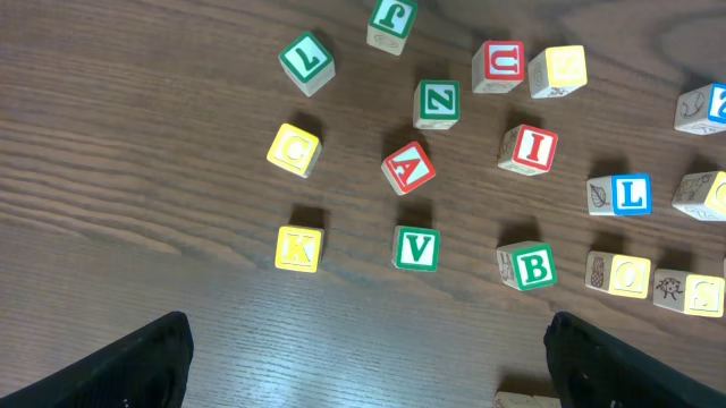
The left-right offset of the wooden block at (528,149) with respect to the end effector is 12.1 cm to the right.
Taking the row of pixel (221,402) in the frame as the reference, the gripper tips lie above it.
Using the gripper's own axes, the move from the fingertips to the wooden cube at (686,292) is 24.1 cm to the right, 10.7 cm down and 14.6 cm forward.
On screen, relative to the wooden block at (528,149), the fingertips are lower.
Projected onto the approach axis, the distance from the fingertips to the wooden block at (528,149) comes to 19.2 cm.
